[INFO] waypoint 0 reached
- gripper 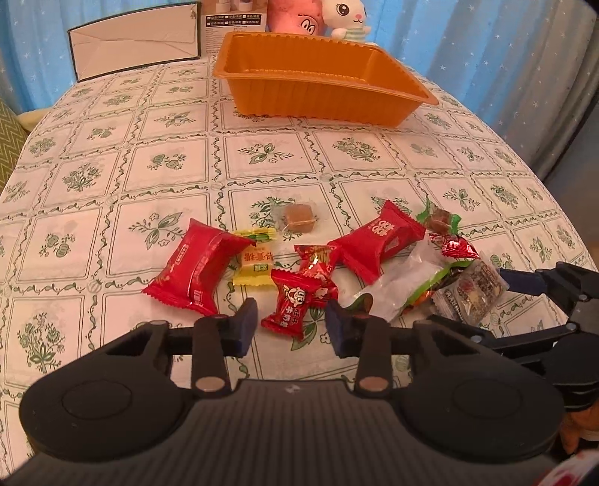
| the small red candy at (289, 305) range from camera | 6.3 inches. |
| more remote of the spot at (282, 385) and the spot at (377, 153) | The spot at (377, 153). |
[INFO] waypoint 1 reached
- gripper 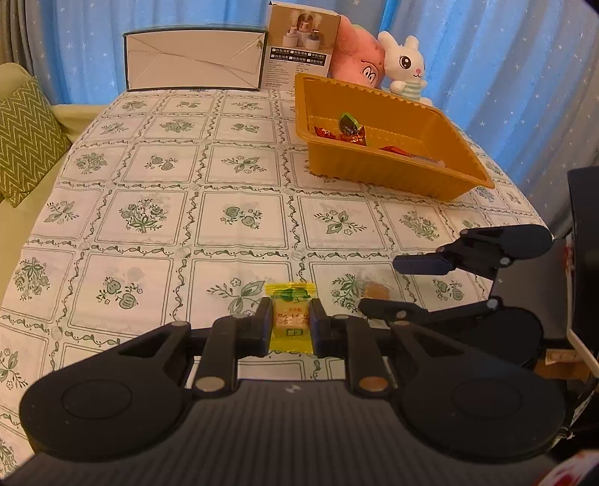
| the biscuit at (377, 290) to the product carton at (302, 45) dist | 18.7 inches. |
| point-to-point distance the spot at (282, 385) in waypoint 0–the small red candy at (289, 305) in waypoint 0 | 3.9 inches. |
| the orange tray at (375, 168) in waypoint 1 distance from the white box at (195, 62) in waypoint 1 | 15.4 inches. |
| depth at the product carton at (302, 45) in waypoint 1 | 17.7 inches. |
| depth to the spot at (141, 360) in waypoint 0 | 2.5 inches. |
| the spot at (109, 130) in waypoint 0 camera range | 11.1 inches. |
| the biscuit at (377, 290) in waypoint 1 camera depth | 9.1 inches. |
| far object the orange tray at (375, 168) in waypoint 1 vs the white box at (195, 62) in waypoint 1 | The white box. |
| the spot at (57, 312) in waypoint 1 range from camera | 6.5 inches. |
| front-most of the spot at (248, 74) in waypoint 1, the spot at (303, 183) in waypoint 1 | The spot at (303, 183) in waypoint 1. |
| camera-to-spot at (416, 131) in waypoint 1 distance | 17.6 inches. |
